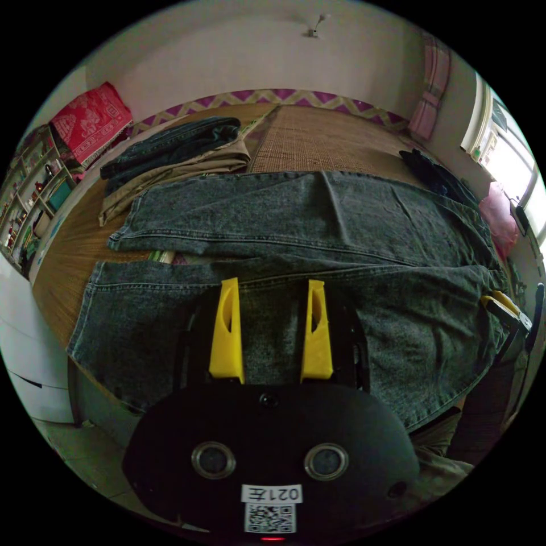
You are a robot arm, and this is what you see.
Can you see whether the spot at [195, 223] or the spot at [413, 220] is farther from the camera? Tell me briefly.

I think the spot at [413, 220].

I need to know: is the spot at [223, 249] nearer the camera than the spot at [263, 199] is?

yes

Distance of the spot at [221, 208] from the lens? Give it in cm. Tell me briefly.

Approximately 27.2 centimetres.

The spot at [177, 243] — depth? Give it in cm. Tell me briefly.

I'd say 24.1 centimetres.

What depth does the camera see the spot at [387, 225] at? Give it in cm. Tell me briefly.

About 28.7 centimetres from the camera.

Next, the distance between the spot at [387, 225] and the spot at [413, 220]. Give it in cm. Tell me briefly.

I get 10.9 centimetres.

